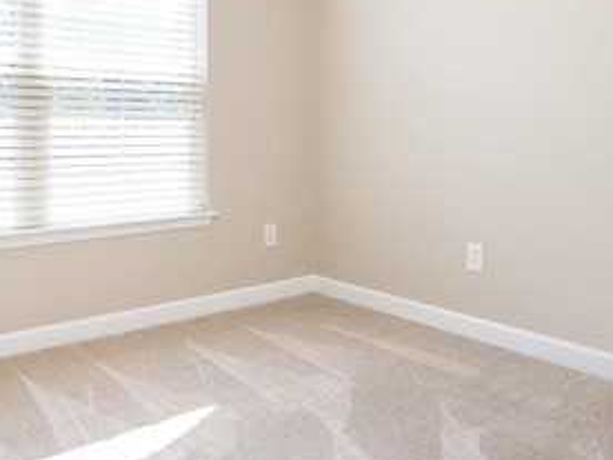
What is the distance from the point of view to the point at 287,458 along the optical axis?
1.97 m

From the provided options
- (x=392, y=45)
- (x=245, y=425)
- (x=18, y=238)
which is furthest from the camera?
(x=392, y=45)

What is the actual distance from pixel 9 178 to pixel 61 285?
0.51 meters

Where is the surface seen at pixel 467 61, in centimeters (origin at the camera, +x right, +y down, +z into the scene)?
(70, -75, 289)

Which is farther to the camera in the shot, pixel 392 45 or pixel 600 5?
pixel 392 45

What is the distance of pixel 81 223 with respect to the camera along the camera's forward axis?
9.15 feet

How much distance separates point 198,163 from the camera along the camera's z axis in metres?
3.19

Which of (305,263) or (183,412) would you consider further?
(305,263)

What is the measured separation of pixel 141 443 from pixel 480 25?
6.92 ft

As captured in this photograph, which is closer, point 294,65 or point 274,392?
point 274,392

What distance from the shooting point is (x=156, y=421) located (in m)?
2.16

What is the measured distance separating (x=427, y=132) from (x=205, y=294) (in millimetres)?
1322

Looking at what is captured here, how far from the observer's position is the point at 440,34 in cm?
296

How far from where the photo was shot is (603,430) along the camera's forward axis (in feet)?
7.29

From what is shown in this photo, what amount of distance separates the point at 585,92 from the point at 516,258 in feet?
2.40

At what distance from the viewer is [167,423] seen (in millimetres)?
2150

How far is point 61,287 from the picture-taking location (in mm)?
2765

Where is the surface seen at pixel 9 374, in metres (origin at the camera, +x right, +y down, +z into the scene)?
(-1.11, 0.53, 2.46)

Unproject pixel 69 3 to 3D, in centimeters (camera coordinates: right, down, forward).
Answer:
(-101, -97, 260)

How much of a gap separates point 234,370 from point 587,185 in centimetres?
151

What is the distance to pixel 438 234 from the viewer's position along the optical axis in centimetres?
313

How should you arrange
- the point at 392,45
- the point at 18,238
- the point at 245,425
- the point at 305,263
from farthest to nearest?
1. the point at 305,263
2. the point at 392,45
3. the point at 18,238
4. the point at 245,425

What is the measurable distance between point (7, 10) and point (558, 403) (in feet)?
8.13
